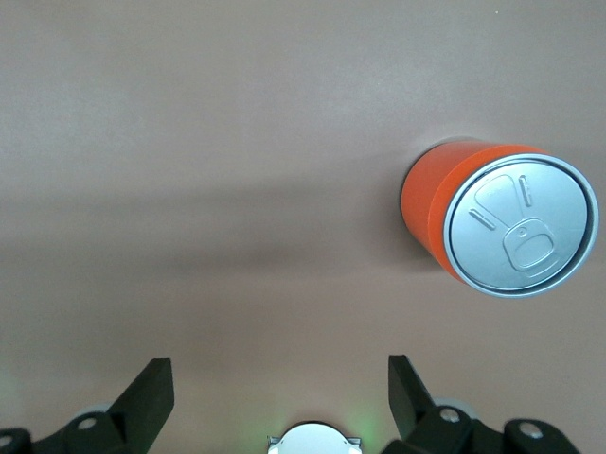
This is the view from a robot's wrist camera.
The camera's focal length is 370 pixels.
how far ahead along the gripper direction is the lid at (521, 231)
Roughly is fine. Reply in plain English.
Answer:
In the gripper's forward direction, the gap from the tips to the lid at (521, 231) measures 24 cm.
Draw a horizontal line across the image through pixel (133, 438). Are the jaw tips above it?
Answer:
Yes.
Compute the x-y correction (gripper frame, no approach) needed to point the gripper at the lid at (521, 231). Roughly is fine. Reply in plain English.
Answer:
To line the gripper up with the lid at (521, 231) in its own frame, it should move 25 cm to the right and 3 cm up.
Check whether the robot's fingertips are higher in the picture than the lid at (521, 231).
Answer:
No.
